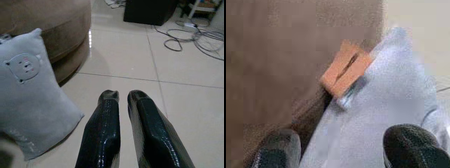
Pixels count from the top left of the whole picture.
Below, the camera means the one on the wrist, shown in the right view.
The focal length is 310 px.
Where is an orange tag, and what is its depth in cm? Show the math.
Pixel: (346, 69)
Opposite edges: (329, 93), (360, 47)
Apparent size = sqrt((360 - 329)^2 + (93 - 47)^2) = 55 px
Real size: about 4.8 cm
Distance from the camera = focal length * real size / apparent size = 310 * 4.8 / 55 = 27.1 cm
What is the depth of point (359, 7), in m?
0.354
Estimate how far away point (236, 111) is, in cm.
25.9
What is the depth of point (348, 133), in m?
0.250
